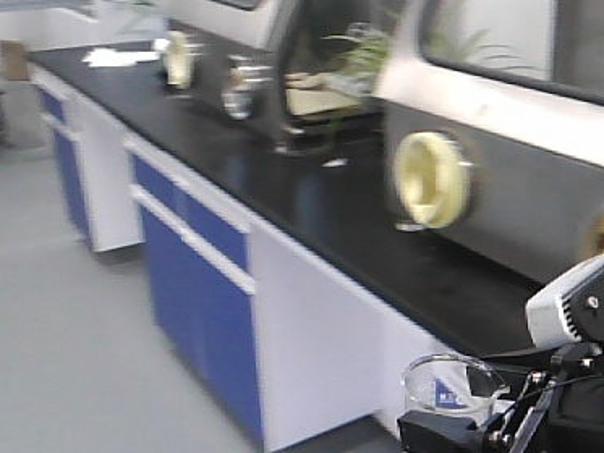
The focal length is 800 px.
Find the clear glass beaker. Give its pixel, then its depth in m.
(480, 384), 0.483 m
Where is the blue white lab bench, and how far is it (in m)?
(298, 274), 1.818 m
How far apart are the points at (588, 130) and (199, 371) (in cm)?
140.2
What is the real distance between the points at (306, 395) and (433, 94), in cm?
96.2
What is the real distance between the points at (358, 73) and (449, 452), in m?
1.351
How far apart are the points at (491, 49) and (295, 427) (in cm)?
104.3
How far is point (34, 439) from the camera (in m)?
2.190
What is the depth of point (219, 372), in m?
2.033
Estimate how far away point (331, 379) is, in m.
1.994
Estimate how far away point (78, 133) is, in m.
2.898
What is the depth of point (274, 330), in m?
1.846
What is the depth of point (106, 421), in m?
2.280
